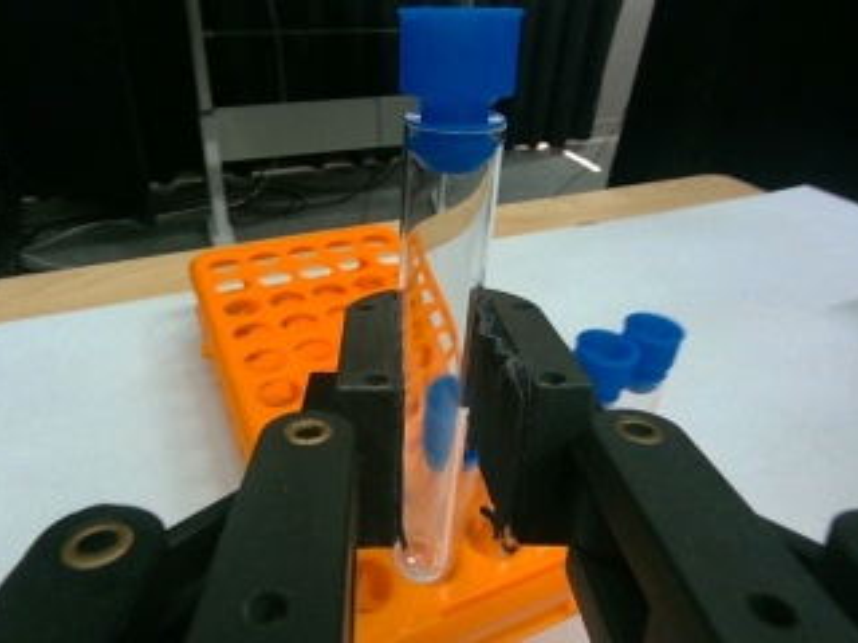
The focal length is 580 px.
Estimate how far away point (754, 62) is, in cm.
118.7
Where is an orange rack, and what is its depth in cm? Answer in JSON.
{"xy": [277, 288], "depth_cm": 30.3}
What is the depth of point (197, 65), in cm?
145.9
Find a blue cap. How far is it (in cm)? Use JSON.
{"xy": [652, 330], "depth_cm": 16.3}
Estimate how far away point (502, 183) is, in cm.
219.4
